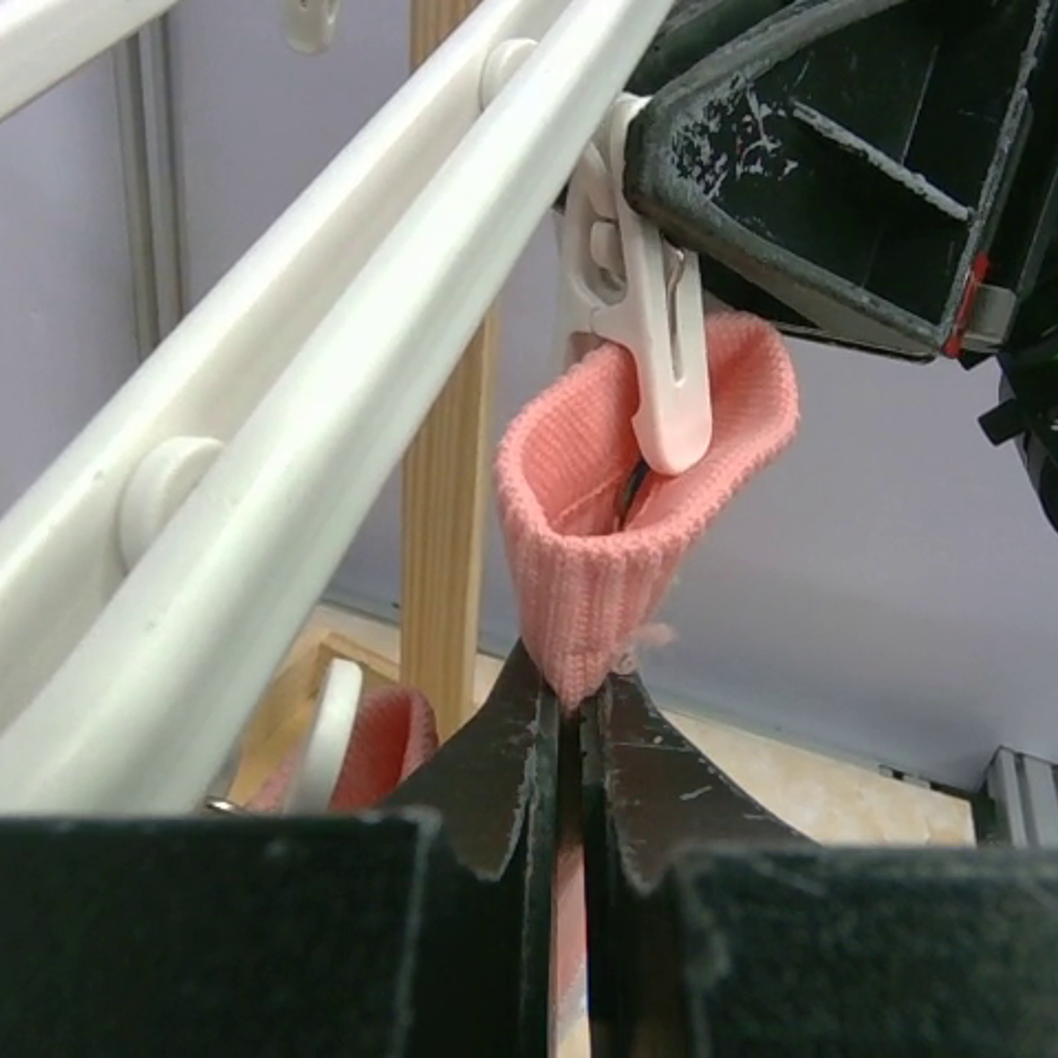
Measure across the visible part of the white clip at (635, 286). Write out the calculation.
Physical size ≈ 2.0 cm
Endpoints: (561, 291), (699, 282)
Size in the image = sqrt((699 - 561)^2 + (291 - 282)^2) = 138 px
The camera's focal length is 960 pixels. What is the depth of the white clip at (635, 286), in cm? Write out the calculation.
Depth = focal length * physical size / size in the image = 960 * 2.0 / 138 = 13.9 cm
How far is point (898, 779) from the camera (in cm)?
74.8
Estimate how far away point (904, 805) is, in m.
0.699
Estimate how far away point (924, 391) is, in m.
0.640
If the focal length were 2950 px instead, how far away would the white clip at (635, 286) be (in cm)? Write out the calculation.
Depth = focal length * physical size / size in the image = 2950 * 2.0 / 138 = 42.8 cm
